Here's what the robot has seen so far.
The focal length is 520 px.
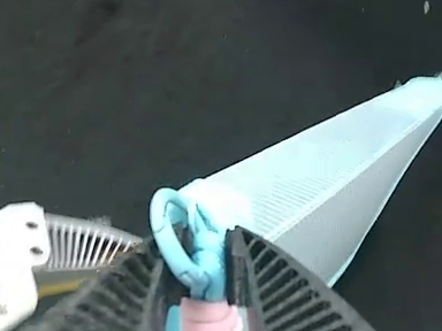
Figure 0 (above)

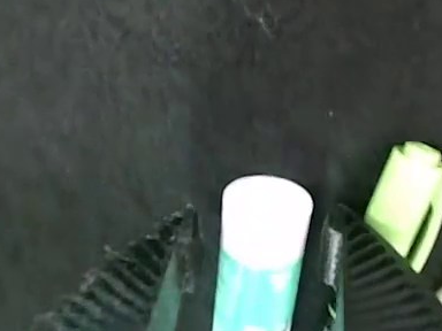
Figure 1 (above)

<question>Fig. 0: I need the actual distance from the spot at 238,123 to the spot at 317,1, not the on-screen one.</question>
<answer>0.117m</answer>
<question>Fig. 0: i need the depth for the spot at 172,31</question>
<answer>0.367m</answer>
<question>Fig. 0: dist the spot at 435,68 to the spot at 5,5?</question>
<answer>0.307m</answer>
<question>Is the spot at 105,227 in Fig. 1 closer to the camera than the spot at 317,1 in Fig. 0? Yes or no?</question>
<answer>yes</answer>
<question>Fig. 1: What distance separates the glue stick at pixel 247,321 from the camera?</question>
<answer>0.130m</answer>
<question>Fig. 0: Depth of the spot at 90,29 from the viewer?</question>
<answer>0.361m</answer>
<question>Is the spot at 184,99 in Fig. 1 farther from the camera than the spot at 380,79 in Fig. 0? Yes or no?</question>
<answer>no</answer>
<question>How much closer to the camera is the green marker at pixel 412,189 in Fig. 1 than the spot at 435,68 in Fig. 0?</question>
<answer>0.262m</answer>
